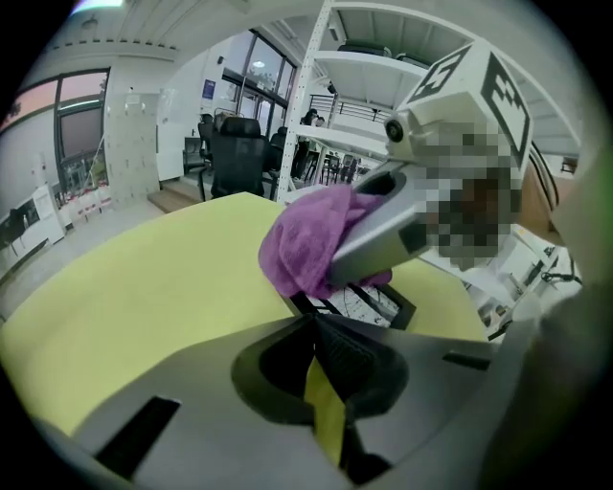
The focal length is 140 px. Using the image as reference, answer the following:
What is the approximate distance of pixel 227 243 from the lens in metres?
0.194

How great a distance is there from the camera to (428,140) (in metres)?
0.079

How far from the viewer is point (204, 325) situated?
0.326 feet

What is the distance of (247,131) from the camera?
102.6cm

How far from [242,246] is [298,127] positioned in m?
0.718

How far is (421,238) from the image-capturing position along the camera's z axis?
85mm

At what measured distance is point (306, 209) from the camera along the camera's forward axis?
0.103 m

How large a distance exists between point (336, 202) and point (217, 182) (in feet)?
4.645

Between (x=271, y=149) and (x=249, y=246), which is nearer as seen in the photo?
(x=249, y=246)

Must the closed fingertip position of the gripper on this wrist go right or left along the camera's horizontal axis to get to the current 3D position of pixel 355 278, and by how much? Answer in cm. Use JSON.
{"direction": "right", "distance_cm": 2.7}

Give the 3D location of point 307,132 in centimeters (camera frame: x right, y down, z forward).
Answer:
(-0.6, -55.1, 60.6)

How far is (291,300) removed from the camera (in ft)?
0.422

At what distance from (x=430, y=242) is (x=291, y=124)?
2.681 feet

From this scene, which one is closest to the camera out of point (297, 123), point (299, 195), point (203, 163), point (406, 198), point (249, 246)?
point (406, 198)

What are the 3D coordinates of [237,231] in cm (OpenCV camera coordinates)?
(-11.9, -2.2, 22.4)

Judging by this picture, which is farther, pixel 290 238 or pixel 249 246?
pixel 249 246

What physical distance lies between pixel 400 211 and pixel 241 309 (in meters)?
0.154

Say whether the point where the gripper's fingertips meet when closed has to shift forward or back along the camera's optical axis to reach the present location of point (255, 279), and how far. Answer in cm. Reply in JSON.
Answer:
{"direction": "forward", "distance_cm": 4.6}

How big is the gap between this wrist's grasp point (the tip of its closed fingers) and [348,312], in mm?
38

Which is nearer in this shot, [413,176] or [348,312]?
[413,176]

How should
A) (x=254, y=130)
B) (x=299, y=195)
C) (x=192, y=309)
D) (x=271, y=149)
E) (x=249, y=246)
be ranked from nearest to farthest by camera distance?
(x=192, y=309) < (x=249, y=246) < (x=299, y=195) < (x=254, y=130) < (x=271, y=149)

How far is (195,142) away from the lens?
2.169 m

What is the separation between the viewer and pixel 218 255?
0.562 ft

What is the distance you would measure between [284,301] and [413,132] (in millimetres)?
196

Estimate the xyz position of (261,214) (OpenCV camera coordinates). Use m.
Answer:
(-0.099, -0.062, 0.290)

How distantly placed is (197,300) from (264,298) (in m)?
0.068

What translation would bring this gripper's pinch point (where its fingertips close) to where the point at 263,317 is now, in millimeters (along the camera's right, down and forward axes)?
(-50, 15, 13)
